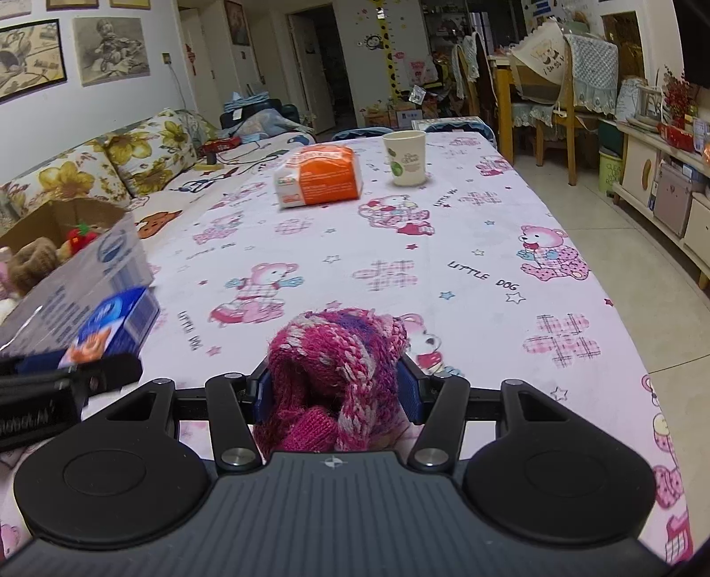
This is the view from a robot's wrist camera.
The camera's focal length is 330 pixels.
how far away is point (68, 344) from the camera in this shot
I need it in centimeters. Reply in plain English. Answer: About 22.9 cm from the camera.
Which is closer: point (310, 69), point (473, 107)? Reply in plain English. Answer: The closer one is point (473, 107).
I'd like to know which is nearer the camera: point (444, 315) or point (479, 102). Reply in plain English. Answer: Should be point (444, 315).
Could you work out the distance between point (473, 107) and point (194, 398) in centimeters? Reply in plain English. Answer: It's about 269.0 cm.
